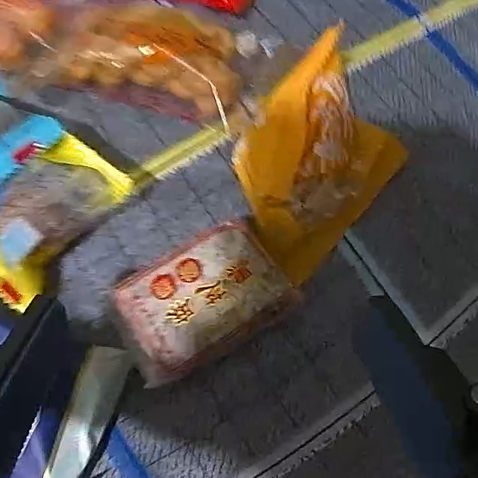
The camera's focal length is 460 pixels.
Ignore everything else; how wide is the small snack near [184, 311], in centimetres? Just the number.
3.1
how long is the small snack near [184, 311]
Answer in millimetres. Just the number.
46
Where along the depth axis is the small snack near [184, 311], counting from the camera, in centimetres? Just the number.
12.2
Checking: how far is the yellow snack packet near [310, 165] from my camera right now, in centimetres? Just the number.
13.3
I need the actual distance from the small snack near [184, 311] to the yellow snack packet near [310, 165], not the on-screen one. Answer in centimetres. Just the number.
5.5
